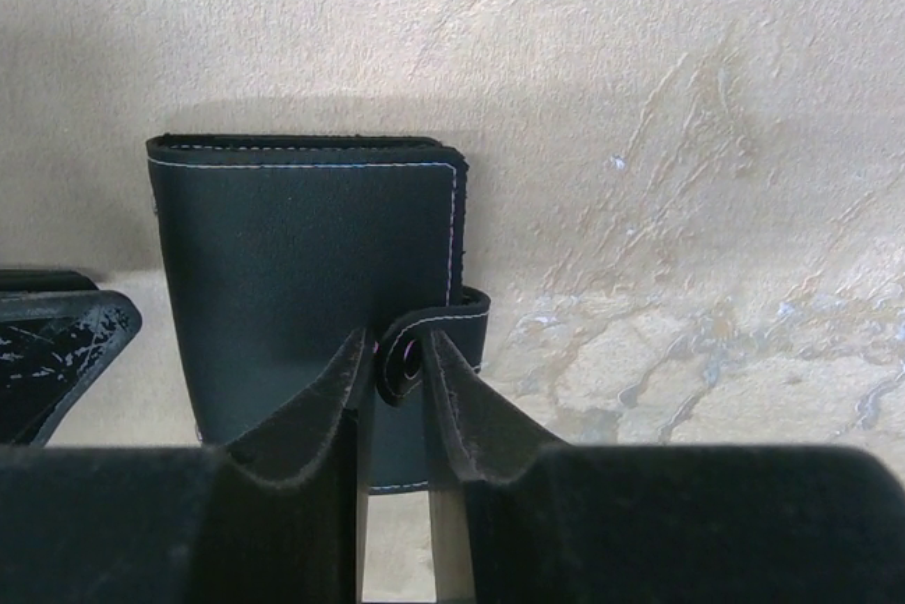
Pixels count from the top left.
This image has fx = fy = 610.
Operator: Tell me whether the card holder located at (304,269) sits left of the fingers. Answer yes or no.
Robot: yes
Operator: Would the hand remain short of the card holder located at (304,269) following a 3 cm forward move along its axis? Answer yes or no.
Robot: no
